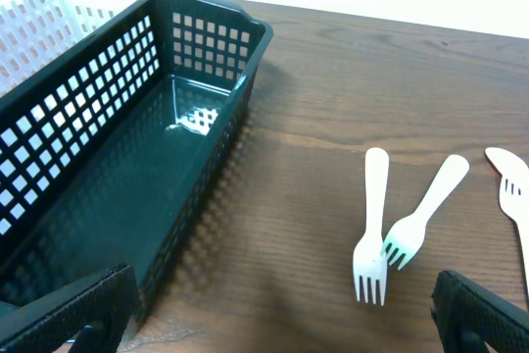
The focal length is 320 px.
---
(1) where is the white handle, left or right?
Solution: right
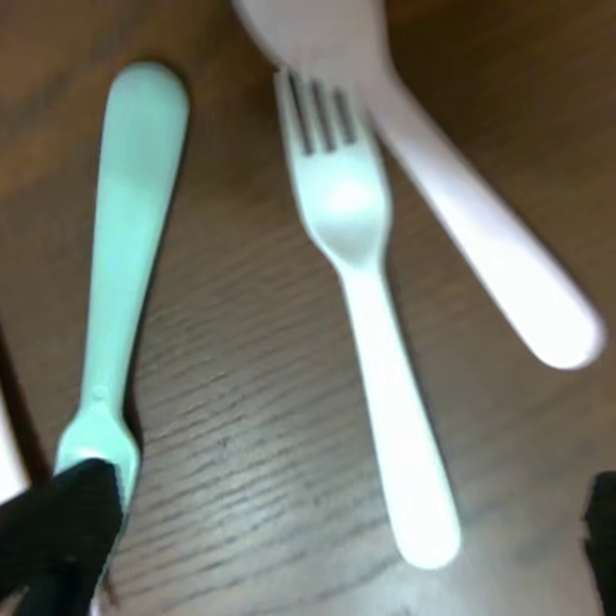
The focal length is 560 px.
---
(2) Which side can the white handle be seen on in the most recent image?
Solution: right
